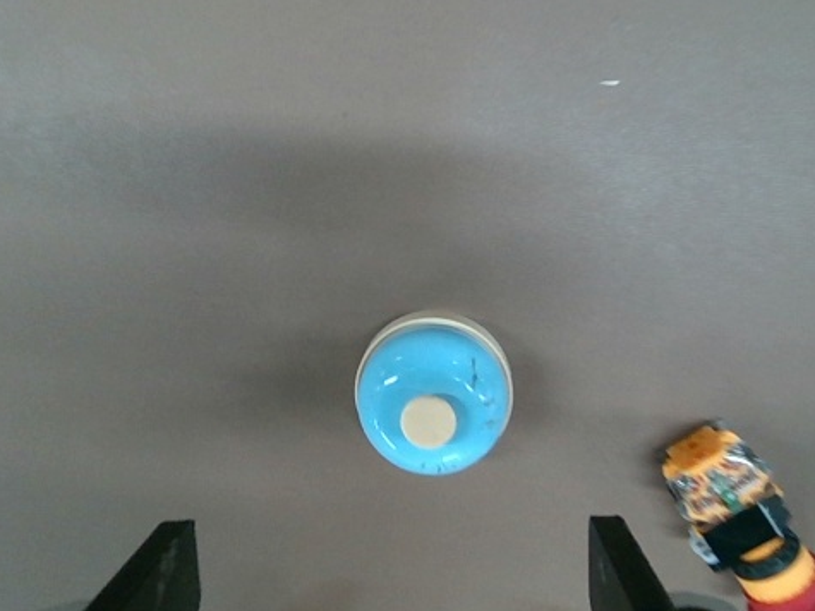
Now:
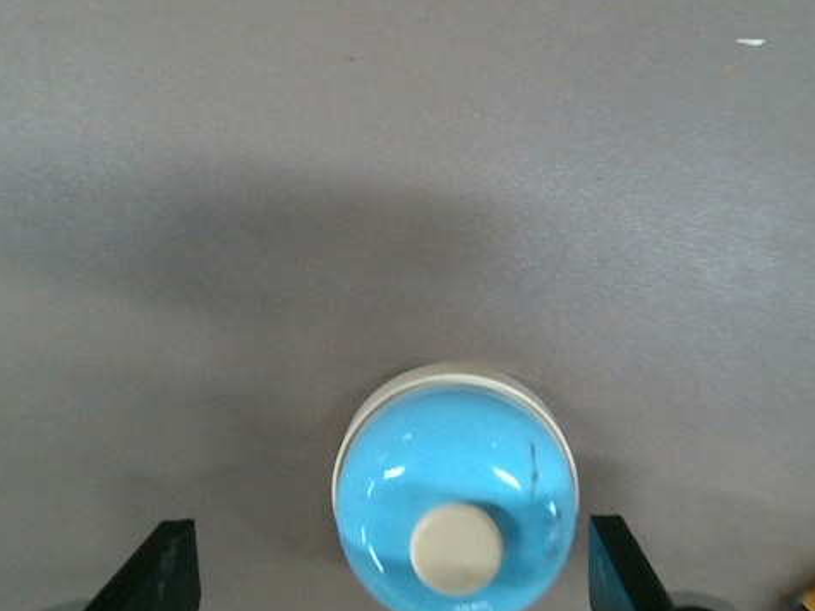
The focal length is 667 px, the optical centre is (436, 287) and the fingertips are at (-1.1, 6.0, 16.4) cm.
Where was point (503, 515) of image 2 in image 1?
[456, 402]
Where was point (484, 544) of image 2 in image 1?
[445, 418]
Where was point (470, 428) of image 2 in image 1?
[436, 351]
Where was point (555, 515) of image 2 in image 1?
[491, 400]
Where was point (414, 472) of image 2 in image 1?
[403, 379]
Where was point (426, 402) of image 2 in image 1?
[410, 337]
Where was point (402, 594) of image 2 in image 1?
[398, 450]
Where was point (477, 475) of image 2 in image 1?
[440, 379]
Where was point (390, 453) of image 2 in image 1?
[388, 370]
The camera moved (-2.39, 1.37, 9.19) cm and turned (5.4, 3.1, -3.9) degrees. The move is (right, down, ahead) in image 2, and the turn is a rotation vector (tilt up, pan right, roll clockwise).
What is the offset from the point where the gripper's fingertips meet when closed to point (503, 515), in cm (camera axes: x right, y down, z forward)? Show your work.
Same point in image 1: (456, 402)
Lens distortion: small
Corrected for the turn = (456, 402) rotated by (-5.4, -3.1, 3.9) degrees = (410, 468)
Disparity in x = 410 - 503 = -93 px
Pixels from centre = 410 - 436 = -26 px
Depth = (focal length × move right - pixels from centre × move ahead) / disparity = (667 × (-2.39) - (-26) × 9.19) / (-93) = (-1594.13 - (-238.94)) / (-93) = -1355.19 / (-93) = 14.6 cm
Right of the camera = (x - centre x) × depth / focal length = (503 - 436) × 14.6 / 667 = 1.5 cm
Down from the camera = (y - centre y) × depth / focal length = (515 - 287) × 14.6 / 667 = 5.0 cm
Offset = (right, down, depth) - fingertips = (1.5, 5.0, 14.6) - (-1.1, 6.0, 16.4) = (2.6, -1.0, -1.8) cm
Would the fingertips close on that exact spot? maybe
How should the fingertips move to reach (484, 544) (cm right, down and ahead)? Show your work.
Same point in image 1: (445, 418)
Lens distortion: small
Corrected for the turn = (445, 418) rotated by (-5.4, -3.1, 3.9) degrees = (397, 484)
Disparity in x = 397 - 484 = -87 px
Pixels from centre = 397 - 436 = -39 px
Depth = (focal length × move right - pixels from centre × move ahead) / disparity = (667 × (-2.39) - (-39) × 9.19) / (-87) = (-1594.13 - (-358.41)) / (-87) = -1235.72 / (-87) = 14.2 cm
Right of the camera = (x - centre x) × depth / focal length = (484 - 436) × 14.2 / 667 = 1.0 cm
Down from the camera = (y - centre y) × depth / focal length = (544 - 287) × 14.2 / 667 = 5.5 cm
Offset = (right, down, depth) - fingertips = (1.0, 5.5, 14.2) - (-1.1, 6.0, 16.4) = (2.1, -0.5, -2.2) cm
Would the fingertips close on that exact spot? maybe
